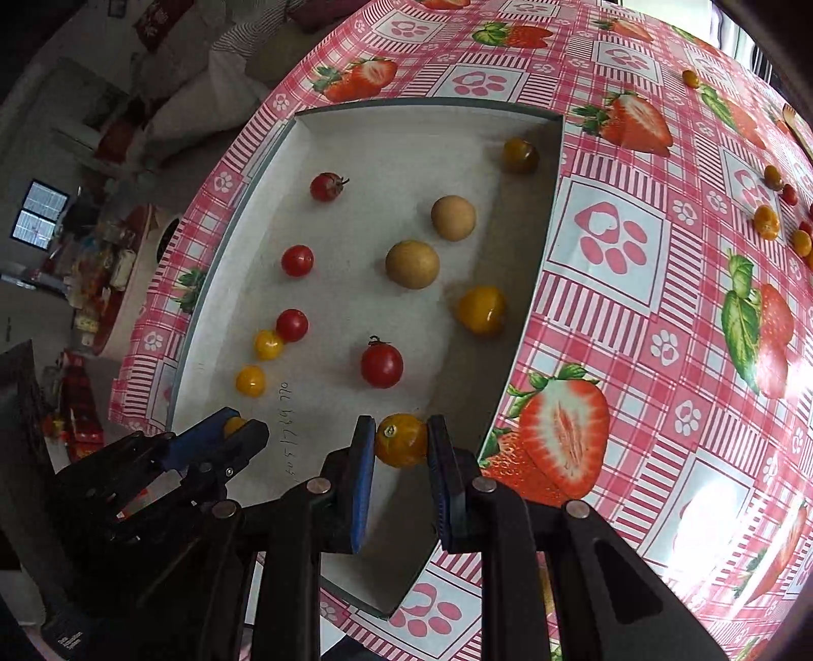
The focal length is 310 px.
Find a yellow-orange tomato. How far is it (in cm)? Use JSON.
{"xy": [402, 434], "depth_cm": 11.2}
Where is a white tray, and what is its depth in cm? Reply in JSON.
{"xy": [405, 154], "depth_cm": 18.8}
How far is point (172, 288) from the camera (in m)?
0.21
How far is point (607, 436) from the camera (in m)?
0.12
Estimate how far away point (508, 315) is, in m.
0.15
